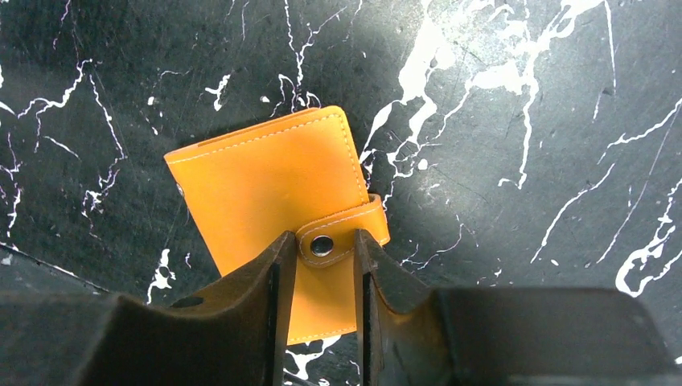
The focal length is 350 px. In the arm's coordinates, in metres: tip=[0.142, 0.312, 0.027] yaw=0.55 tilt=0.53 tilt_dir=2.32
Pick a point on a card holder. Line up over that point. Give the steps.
Card holder: pixel (271, 180)
Spot straight below the gripper: (323, 237)
Gap right in the picture: about -0.020 m
Gap up in the picture: about 0.026 m
Picture right, in the arm's axes = (cos(yaw), sin(yaw)) = (cos(0.55), sin(0.55)) = (0.853, 0.523)
Picture up, in the arm's axes = (-sin(yaw), cos(yaw)) = (-0.523, 0.853)
Move = gap right * picture right + gap up * picture up = -0.020 * (0.853, 0.523) + 0.026 * (-0.523, 0.853) = (-0.031, 0.012) m
Goal = tip + move = (0.142, 0.312) + (-0.031, 0.012) = (0.111, 0.324) m
Length of the move = sqrt((-0.031)^2 + 0.012^2) = 0.033 m
Lined up already (within 0.02 m)? 0.033 >= 0.02, so no
